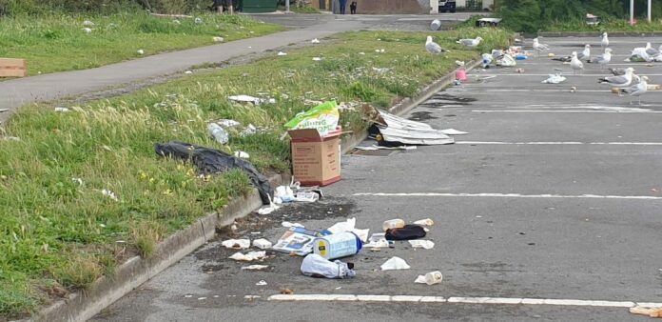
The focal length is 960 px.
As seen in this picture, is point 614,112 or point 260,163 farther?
point 614,112

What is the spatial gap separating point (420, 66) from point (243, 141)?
35.5 ft

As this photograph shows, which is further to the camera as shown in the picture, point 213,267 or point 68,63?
point 68,63

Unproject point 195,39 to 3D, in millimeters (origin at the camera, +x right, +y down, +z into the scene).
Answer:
(-3846, -3441, 27172)

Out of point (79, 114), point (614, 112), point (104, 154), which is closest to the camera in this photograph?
point (104, 154)

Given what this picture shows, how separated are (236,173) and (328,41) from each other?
20.7 m

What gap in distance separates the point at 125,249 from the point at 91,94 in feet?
27.2

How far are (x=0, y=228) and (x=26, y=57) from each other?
559 inches

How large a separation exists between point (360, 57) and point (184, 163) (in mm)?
12807

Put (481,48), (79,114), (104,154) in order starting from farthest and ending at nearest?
1. (481,48)
2. (79,114)
3. (104,154)

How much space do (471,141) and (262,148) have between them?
3.77 metres

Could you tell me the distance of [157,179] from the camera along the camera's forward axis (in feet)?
27.0

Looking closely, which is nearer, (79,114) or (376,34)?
(79,114)

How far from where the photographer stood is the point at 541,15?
38875mm

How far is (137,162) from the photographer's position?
8.80 meters

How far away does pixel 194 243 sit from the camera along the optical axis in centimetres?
749

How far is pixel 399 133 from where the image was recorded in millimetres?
12805

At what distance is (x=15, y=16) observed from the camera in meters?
28.0

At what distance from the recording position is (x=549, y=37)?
37.4 m

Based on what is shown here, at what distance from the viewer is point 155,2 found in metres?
34.2

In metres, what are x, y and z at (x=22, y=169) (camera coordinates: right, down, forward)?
(-2.67, 0.07, 8.28)

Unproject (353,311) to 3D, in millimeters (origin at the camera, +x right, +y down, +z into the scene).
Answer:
(140, 942, 5980)

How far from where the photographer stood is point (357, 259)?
7184 millimetres
